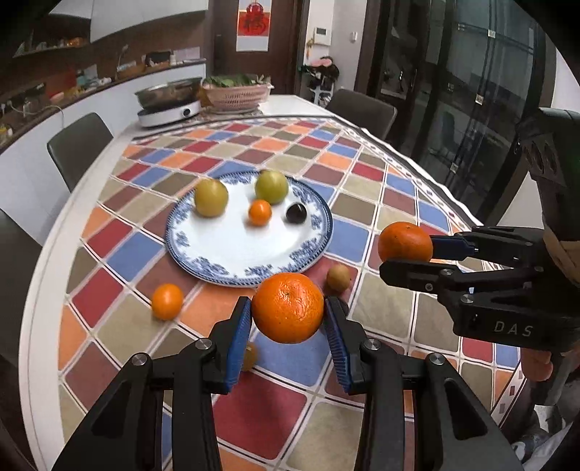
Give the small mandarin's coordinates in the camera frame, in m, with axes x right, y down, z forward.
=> (-0.111, 0.051, 0.179)
